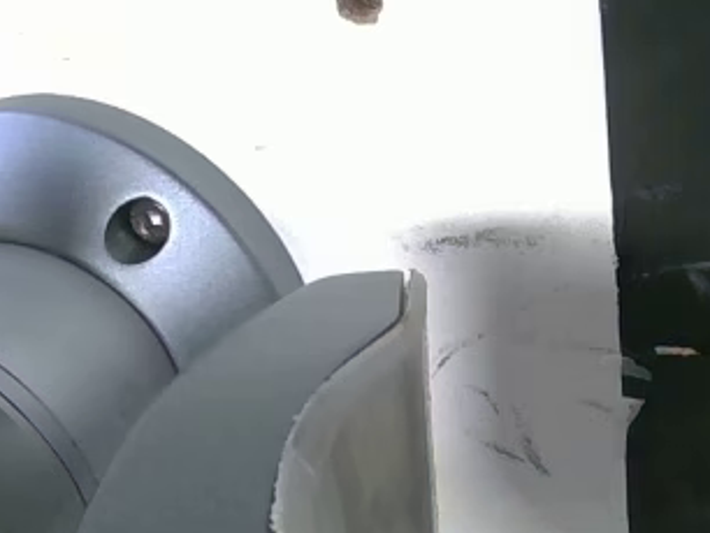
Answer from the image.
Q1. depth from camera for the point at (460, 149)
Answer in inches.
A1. 6.6 in

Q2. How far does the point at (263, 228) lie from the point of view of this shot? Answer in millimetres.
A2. 188 mm

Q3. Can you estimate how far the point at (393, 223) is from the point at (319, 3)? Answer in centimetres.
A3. 4.3 cm

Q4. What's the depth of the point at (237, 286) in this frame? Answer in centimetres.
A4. 18.5 cm

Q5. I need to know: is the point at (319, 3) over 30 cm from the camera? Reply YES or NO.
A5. NO

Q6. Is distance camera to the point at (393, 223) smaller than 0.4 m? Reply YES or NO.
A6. YES

